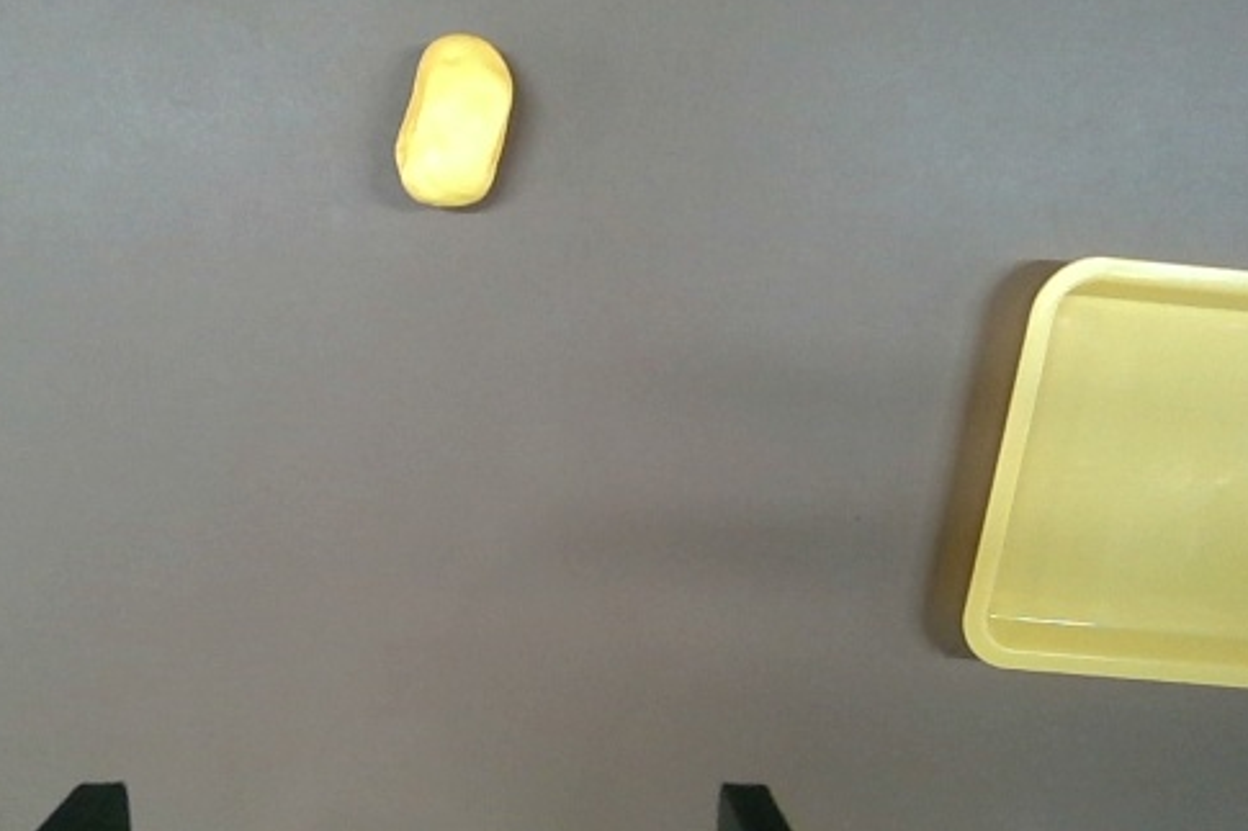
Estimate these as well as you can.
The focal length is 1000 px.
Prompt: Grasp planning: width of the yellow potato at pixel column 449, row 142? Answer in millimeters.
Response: 53 mm

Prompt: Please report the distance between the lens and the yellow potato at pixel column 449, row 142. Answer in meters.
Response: 0.54 m

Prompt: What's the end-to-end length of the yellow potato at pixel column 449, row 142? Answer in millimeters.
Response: 91 mm

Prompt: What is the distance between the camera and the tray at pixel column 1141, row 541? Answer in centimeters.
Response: 65 cm

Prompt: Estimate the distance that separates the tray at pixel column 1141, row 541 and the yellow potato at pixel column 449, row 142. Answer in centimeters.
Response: 51 cm

